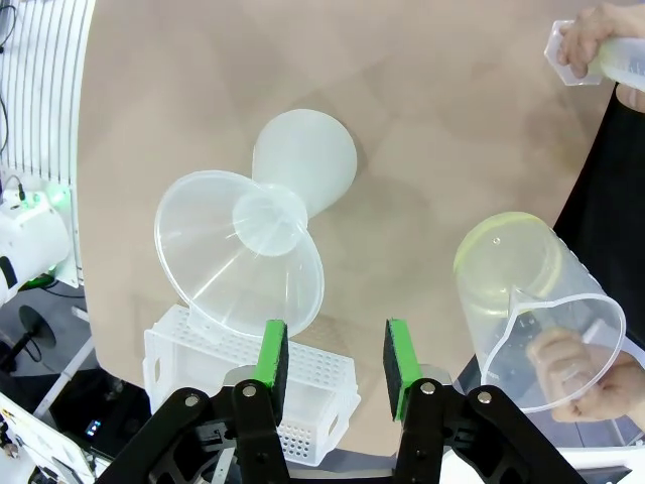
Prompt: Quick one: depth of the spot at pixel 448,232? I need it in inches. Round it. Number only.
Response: 15

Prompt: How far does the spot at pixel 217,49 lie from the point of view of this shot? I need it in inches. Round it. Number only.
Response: 13

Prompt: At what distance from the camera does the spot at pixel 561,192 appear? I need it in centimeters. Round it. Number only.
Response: 35

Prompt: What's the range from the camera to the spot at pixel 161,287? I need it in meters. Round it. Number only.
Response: 0.47

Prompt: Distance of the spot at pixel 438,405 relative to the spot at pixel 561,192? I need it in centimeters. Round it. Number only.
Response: 36

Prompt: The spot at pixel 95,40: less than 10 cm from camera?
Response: No.

